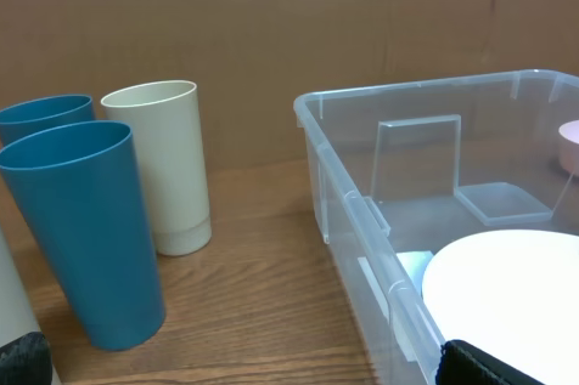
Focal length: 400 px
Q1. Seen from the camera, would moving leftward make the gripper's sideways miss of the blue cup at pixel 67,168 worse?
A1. no

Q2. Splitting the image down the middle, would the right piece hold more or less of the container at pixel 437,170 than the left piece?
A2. more

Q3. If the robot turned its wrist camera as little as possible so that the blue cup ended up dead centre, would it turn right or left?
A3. left

